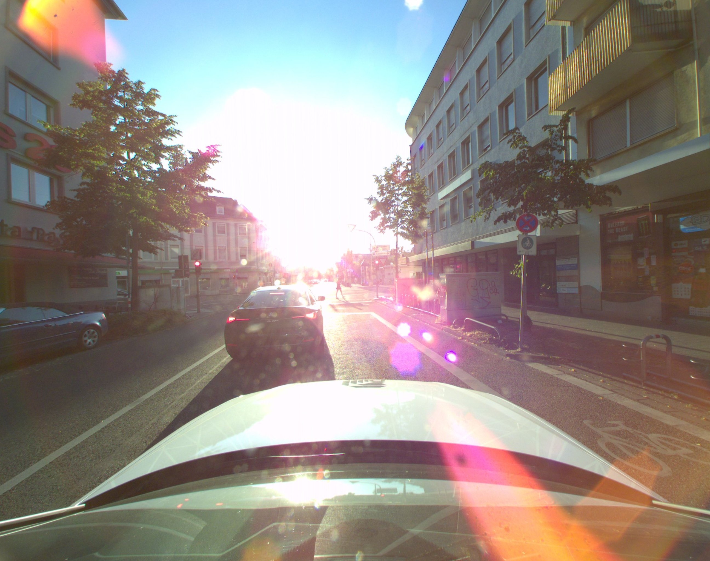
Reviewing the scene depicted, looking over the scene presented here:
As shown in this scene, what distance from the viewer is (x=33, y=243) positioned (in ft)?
32.9

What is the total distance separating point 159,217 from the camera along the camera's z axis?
9.68 meters

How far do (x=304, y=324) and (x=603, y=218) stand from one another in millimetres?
10003

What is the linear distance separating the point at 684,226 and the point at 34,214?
20.9 metres

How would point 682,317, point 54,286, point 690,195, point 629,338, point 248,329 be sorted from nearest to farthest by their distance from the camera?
point 248,329 → point 629,338 → point 690,195 → point 682,317 → point 54,286

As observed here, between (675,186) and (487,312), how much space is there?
555 centimetres

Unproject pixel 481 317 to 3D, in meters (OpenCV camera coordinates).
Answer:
(4.12, 1.29, 9.01)

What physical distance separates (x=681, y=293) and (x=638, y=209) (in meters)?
2.49

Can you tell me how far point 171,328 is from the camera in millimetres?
10187

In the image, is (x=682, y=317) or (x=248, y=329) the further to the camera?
(x=682, y=317)

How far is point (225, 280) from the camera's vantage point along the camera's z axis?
43.4m

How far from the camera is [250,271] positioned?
4092cm

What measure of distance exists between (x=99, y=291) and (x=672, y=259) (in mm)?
21686

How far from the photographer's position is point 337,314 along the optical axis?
1227 cm

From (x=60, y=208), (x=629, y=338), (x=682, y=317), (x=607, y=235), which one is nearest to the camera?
(x=629, y=338)

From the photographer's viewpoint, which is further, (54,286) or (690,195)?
(54,286)

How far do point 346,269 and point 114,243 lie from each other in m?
49.8

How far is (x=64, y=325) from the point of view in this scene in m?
6.39

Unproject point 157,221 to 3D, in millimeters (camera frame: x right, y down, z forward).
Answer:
(-7547, -2108, 9919)

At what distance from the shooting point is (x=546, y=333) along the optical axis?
6572mm

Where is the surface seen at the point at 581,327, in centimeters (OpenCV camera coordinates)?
(593, 129, 710)

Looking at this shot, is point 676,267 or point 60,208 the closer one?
point 676,267

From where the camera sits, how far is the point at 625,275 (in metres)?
8.04
